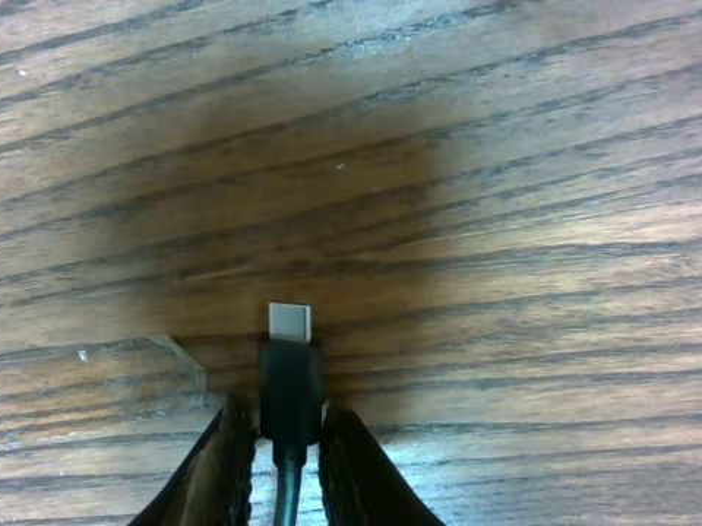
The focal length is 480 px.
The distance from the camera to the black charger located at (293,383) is 3.5in.
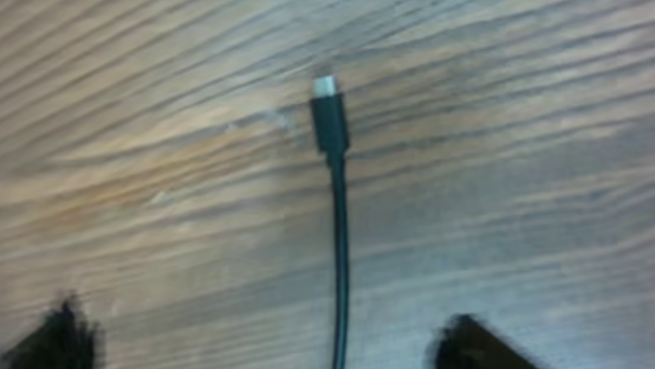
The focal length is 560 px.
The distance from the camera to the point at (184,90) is 8.2in.
